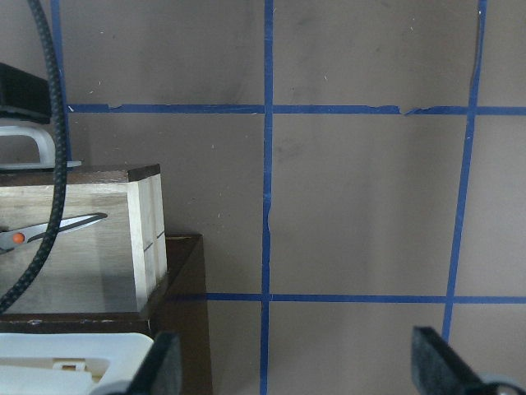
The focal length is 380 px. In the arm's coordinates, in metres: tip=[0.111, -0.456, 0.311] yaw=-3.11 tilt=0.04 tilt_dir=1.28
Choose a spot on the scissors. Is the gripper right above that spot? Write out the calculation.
Scissors: pixel (11, 239)
Going straight down, the gripper lands at: (279, 209)
Offset right in the image ≈ -0.252 m
Offset up in the image ≈ -0.002 m
Image right, in the arm's axes = (cos(yaw), sin(yaw)) = (cos(-3.11), sin(-3.11)) = (-1.000, -0.032)
Image up, in the arm's axes = (-sin(yaw), cos(yaw)) = (0.032, -1.000)
Move = offset right × image right + offset up × image up = -0.252 × (-1.000, -0.032) + (-0.002) × (0.032, -1.000) = (0.252, 0.010) m
Goal = tip + move = (0.111, -0.456) + (0.252, 0.010) = (0.363, -0.446) m
Distance to move = √(0.252² + 0.010²) = 0.252 m
Lined up (within 0.02 m)? 0.252 ≥ 0.02, so no
